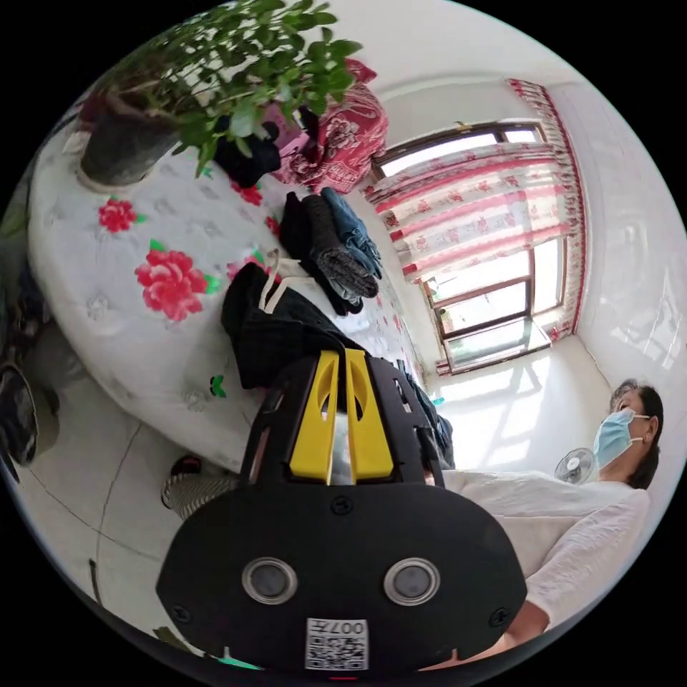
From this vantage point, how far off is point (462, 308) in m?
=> Measured from the camera, point (462, 308) is 2.62m away.
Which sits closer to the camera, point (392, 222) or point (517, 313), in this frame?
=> Weighing point (392, 222) against point (517, 313) for camera distance, the nearer is point (392, 222).
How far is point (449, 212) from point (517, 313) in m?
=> Between point (449, 212) and point (517, 313), the distance is 1.99m.
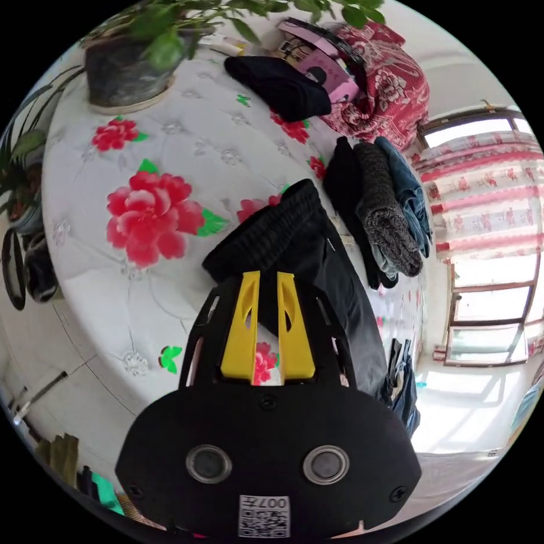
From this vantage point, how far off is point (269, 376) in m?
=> Measured from the camera, point (269, 376) is 0.27m away.
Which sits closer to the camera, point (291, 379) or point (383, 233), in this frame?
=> Weighing point (291, 379) against point (383, 233) for camera distance, the nearer is point (291, 379).
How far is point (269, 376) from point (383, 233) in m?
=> Between point (269, 376) and point (383, 233), the distance is 0.44m.
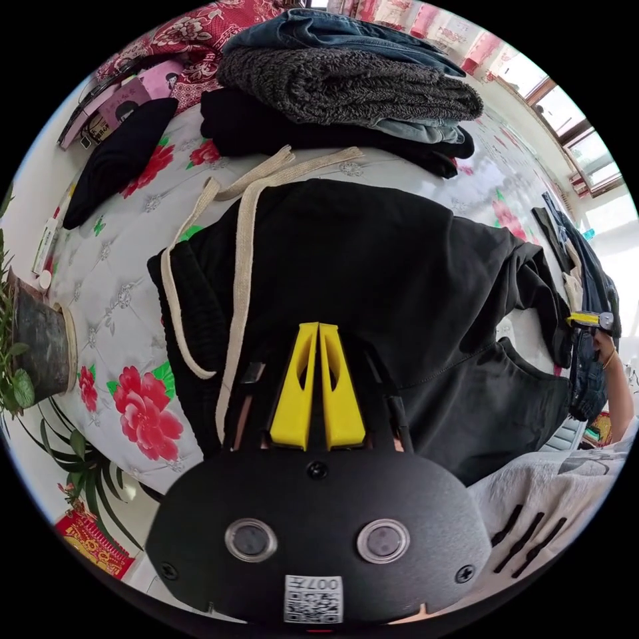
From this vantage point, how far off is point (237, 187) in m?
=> Measured from the camera, point (237, 187) is 0.19m away.
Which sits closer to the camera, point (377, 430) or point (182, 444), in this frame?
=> Weighing point (377, 430) against point (182, 444) for camera distance, the nearer is point (377, 430).
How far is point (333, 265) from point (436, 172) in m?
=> Between point (333, 265) and point (436, 172), the distance is 0.31m.
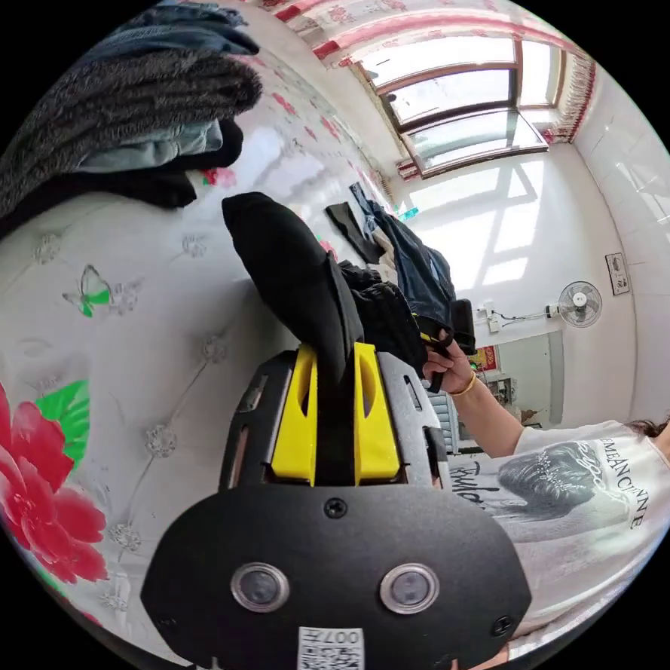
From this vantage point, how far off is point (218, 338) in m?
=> Measured from the camera, point (218, 338) is 0.25m away.
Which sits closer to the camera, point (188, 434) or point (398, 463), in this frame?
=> Weighing point (188, 434) against point (398, 463) for camera distance, the nearer is point (398, 463).
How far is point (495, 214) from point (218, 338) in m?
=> Between point (495, 214) and point (218, 338), the distance is 2.73m.
